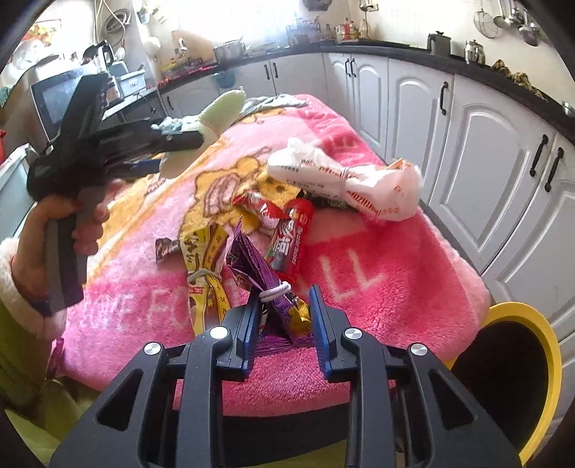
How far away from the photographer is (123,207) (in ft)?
1.18

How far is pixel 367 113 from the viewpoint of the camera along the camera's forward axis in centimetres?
109.2

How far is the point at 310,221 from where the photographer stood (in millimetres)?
226

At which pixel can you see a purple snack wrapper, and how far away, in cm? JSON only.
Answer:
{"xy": [258, 273], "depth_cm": 11.3}

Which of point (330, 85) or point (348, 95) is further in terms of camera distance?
point (330, 85)

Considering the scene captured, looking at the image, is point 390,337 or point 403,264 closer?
point 390,337

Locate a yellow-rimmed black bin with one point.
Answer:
(511, 382)

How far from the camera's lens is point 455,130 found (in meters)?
0.52

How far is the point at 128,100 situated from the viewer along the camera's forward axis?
800 mm

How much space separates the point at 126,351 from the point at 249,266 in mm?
190

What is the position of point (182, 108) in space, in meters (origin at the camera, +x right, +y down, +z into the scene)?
(-0.792, -0.978, 1.350)

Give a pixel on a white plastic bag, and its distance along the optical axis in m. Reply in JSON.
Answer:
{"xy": [345, 180], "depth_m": 0.218}

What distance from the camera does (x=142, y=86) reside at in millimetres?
1029

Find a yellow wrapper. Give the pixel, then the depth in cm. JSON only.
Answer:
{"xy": [206, 266], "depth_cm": 19.7}

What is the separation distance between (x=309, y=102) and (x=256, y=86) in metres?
1.12

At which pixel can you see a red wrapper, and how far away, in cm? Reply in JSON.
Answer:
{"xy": [291, 237], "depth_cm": 19.8}

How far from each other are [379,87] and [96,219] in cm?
121.4

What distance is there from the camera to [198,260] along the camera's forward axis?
205 millimetres

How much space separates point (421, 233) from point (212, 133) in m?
0.24

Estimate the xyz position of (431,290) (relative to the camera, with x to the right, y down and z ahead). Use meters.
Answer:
(0.131, 0.048, 0.162)

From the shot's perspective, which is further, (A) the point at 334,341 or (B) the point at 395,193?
(B) the point at 395,193

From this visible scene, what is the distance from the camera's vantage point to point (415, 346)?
0.208 feet
